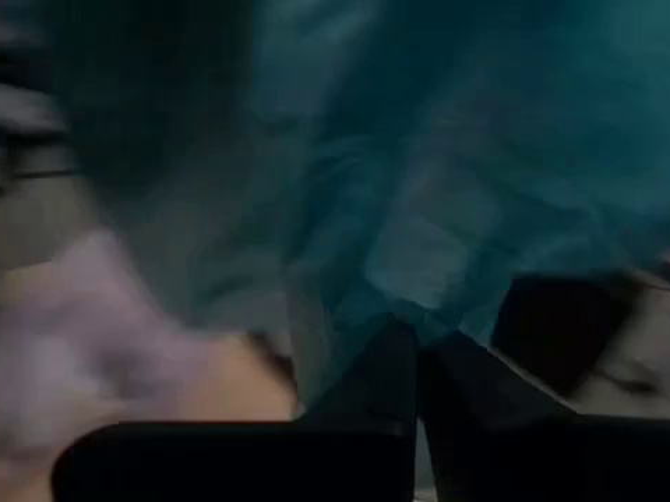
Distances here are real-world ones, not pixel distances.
1. Measure the straight-line distance from the spot at pixel (394, 349) to the spot at pixel (475, 191). No need to be exact. Answer in a sentence.
The spot at pixel (475, 191) lies at a distance from the spot at pixel (394, 349) of about 39 mm.
2. Is the spot at pixel (468, 368) less than 100 mm away from where the picture was taken? (yes/no)
Yes.
3. How far off is the spot at pixel (373, 402) from whoever took this picture? No need to be exact. Answer in a sentence.
Along the camera's viewing axis, the spot at pixel (373, 402) is 61 mm out.
4. How far back from the lens is the spot at pixel (482, 274)? No need to be exact. Answer in a sentence.
In this image, the depth of the spot at pixel (482, 274) is roughly 95 mm.
